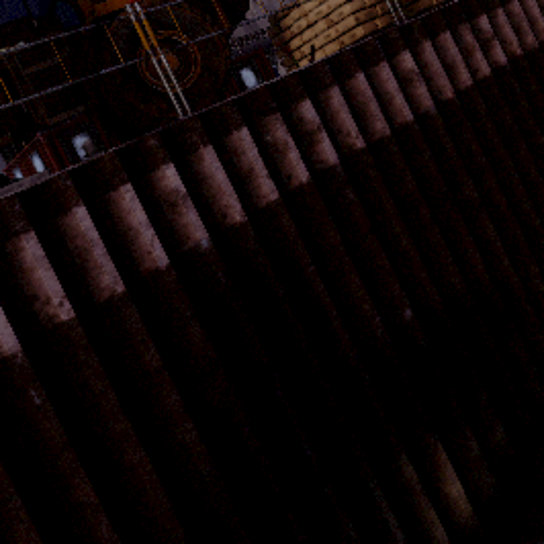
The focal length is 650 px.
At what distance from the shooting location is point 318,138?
7.73 m

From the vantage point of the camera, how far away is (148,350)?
21.3ft

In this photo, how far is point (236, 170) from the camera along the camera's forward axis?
7.26 meters

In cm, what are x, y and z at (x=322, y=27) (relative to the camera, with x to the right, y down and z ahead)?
(84, -407, 1025)

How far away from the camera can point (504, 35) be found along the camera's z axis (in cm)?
989

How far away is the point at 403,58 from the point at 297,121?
2.10 m

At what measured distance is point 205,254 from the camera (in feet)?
22.6

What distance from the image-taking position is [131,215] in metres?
6.49

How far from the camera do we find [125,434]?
6.37m

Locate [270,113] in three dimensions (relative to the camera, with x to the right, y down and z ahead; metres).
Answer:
(0.00, -1.86, 7.38)

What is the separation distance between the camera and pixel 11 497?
5876 mm

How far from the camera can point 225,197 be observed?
703 centimetres

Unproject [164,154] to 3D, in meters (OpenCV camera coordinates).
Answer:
(-1.09, -1.24, 6.67)
